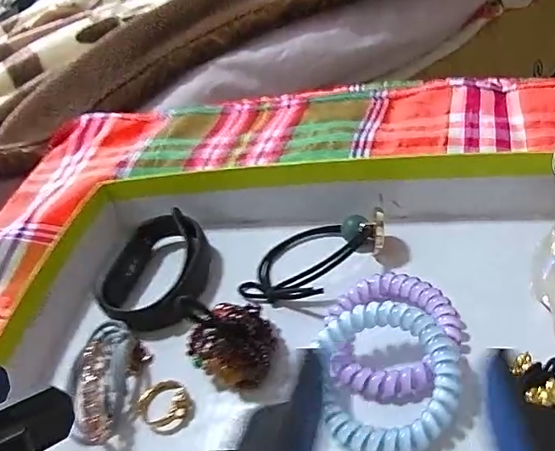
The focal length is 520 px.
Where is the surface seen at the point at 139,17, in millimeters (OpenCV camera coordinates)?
(-160, -223, 531)

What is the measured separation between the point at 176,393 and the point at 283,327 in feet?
0.17

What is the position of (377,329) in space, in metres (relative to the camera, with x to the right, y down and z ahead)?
(0.037, 0.039, 0.194)

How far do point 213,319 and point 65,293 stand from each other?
109 millimetres

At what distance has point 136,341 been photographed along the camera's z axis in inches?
8.59

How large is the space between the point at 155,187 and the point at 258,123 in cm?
9.7

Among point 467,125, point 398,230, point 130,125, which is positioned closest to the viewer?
point 398,230

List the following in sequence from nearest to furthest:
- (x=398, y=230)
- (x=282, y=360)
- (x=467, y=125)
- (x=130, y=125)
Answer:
(x=282, y=360) → (x=398, y=230) → (x=467, y=125) → (x=130, y=125)

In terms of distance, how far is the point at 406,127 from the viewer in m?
0.28

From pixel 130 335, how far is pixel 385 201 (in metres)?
0.13

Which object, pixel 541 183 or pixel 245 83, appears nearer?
pixel 541 183

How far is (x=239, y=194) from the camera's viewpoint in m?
0.26

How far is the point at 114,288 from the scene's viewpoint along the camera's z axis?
0.24m

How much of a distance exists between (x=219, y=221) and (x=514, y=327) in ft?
0.50

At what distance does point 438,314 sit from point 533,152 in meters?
0.08

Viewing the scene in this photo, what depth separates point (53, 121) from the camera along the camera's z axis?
1.649 feet

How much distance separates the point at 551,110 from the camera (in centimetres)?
25.9

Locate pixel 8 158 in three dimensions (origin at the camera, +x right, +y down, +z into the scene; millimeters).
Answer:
(-265, -63, 458)

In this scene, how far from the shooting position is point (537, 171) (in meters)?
0.20

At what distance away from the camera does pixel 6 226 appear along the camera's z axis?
0.34 meters

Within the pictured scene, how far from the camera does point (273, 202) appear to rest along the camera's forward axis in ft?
0.82

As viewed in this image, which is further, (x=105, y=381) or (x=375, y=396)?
(x=105, y=381)

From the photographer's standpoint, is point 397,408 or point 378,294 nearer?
point 397,408
